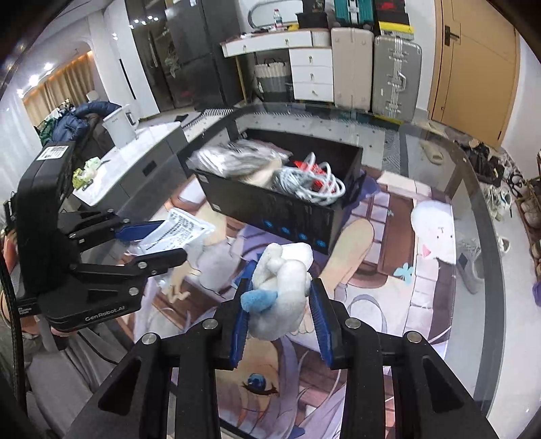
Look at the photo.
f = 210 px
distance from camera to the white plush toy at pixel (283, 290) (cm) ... 10.6
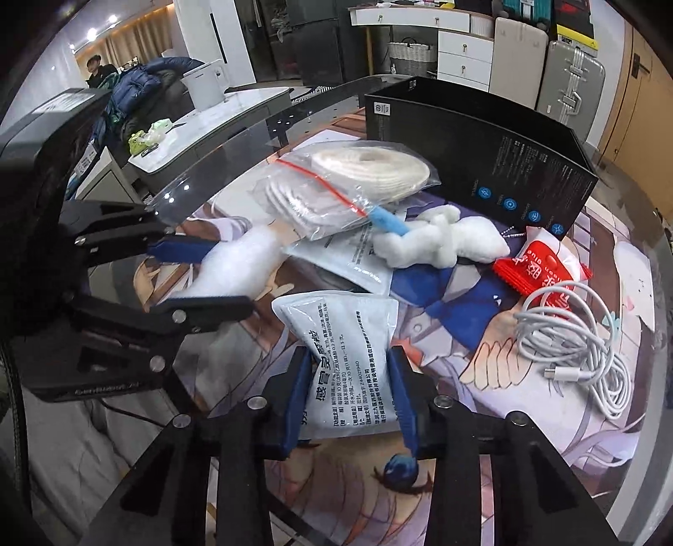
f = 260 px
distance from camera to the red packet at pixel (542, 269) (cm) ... 11.8
